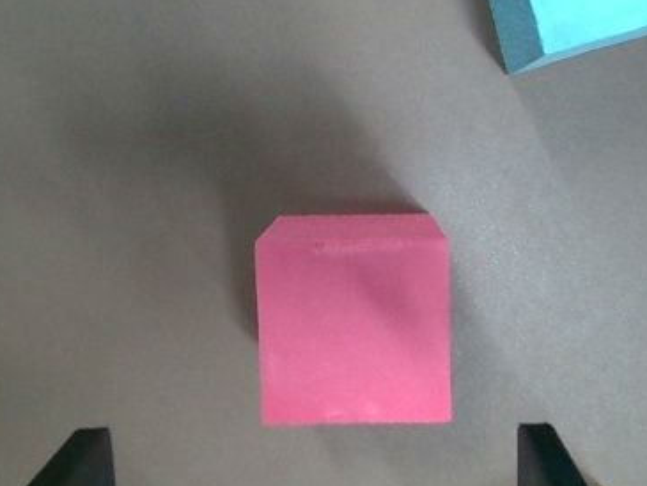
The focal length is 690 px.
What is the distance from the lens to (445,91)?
10.16 inches

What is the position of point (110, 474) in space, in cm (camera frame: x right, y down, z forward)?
(-4.6, 5.0, 15.7)

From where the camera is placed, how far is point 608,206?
261 millimetres

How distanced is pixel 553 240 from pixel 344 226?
0.281 feet

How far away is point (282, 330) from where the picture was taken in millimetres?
214

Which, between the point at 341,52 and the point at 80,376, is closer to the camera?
the point at 341,52

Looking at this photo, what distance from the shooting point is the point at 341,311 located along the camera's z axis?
0.697ft

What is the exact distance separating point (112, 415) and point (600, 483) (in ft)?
0.645

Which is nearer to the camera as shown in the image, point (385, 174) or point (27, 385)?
point (385, 174)

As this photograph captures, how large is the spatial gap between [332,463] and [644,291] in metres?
0.141

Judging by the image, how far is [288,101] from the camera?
10.33 inches

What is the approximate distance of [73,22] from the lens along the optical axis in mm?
263

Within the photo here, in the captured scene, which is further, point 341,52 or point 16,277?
point 16,277

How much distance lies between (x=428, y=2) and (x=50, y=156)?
0.158 meters

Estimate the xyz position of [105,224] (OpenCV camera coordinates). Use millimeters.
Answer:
(-85, -8, 273)

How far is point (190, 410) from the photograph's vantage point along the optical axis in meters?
0.282

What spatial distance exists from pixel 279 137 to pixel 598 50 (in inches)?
5.01

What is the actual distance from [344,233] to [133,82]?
0.108 m

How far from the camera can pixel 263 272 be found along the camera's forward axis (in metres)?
0.213

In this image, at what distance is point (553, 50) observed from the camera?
20.0 cm

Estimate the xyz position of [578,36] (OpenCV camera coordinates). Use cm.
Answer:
(7.7, -6.2, 19.8)
